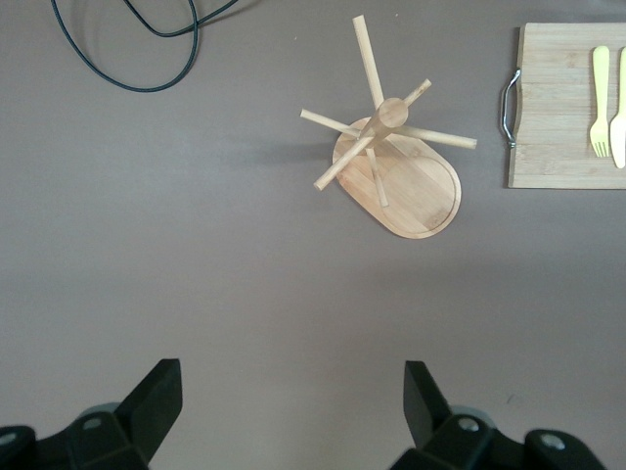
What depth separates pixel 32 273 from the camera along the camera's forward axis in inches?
24.82

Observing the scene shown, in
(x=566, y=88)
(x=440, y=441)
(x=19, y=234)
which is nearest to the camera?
(x=440, y=441)

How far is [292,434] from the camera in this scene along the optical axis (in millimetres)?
660

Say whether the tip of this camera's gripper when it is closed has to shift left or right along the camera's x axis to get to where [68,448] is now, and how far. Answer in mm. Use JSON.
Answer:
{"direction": "left", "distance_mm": 55}

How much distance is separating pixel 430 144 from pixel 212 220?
1.206ft

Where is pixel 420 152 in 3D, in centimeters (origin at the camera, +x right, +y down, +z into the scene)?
(16.1, -13.4, 58.7)

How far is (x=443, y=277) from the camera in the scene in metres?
0.620

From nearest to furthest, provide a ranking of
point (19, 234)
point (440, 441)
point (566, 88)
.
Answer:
point (440, 441) < point (566, 88) < point (19, 234)

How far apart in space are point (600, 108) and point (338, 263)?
17.94 inches

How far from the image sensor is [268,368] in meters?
0.645

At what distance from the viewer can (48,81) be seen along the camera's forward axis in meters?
0.590

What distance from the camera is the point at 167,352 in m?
0.644

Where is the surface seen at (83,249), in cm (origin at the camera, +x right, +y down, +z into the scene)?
(-38.5, 1.7, 62.4)

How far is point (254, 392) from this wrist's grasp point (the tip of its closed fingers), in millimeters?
535

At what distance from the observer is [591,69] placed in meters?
0.557

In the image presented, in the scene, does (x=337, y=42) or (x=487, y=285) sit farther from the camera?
(x=487, y=285)

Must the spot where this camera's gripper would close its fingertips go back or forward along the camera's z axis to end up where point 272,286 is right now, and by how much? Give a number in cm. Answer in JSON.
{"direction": "forward", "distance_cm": 46.2}

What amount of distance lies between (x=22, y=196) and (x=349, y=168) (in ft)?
1.749

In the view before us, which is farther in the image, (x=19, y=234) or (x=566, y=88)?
(x=19, y=234)

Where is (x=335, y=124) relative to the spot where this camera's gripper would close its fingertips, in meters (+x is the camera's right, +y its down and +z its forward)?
(0.034, -0.200, 0.294)

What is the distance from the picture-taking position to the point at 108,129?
59.9 centimetres

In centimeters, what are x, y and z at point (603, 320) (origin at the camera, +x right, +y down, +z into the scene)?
(47.8, 13.5, 62.4)

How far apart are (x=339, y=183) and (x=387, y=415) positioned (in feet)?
1.331

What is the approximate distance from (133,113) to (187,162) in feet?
0.370

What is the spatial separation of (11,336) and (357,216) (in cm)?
62.4

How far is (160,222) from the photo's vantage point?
2.021ft

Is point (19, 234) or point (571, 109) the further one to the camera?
point (19, 234)
